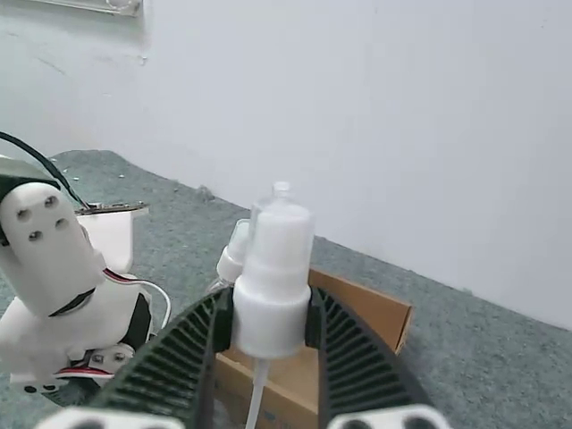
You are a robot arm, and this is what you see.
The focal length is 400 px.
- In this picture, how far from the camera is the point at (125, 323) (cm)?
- The camera is 21.8 cm from the point at (125, 323).
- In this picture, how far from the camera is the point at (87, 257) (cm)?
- The camera is 20.1 cm from the point at (87, 257).
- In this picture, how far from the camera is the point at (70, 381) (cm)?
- The camera is 22.0 cm from the point at (70, 381).
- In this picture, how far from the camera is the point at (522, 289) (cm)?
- The camera is 55.1 cm from the point at (522, 289).
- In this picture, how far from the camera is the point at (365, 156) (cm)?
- The camera is 60.5 cm from the point at (365, 156).
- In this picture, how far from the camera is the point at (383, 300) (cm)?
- The camera is 39.7 cm from the point at (383, 300).
